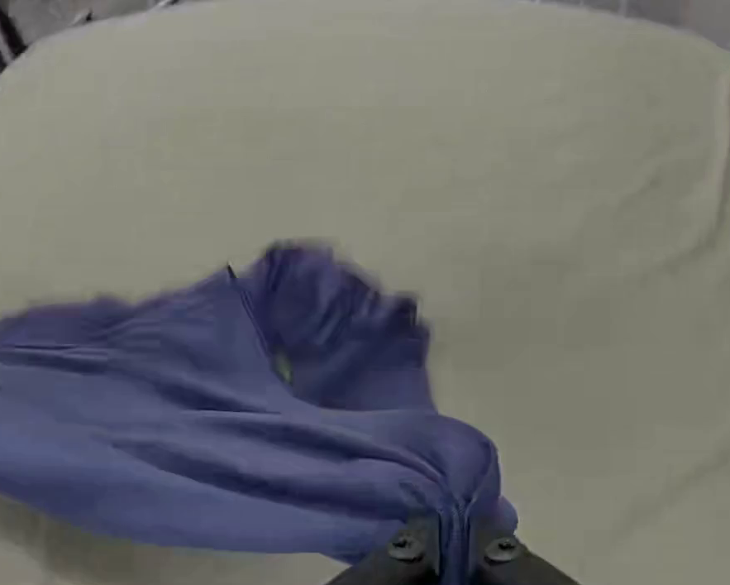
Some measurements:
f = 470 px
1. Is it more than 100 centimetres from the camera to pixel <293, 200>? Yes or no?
no
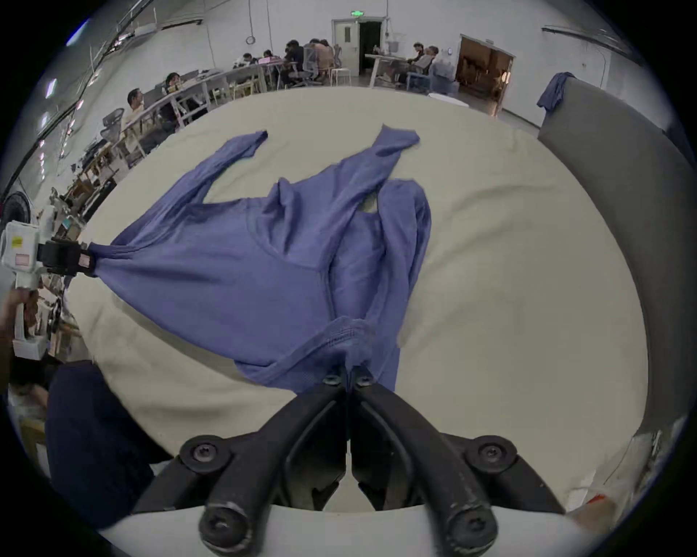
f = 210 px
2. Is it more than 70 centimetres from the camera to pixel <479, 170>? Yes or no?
no
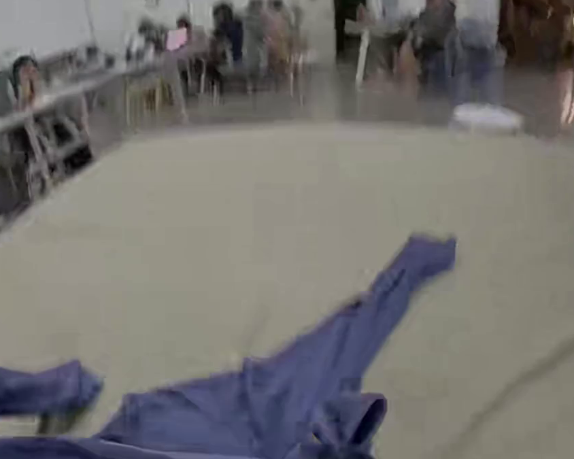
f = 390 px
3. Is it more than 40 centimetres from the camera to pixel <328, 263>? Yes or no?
yes
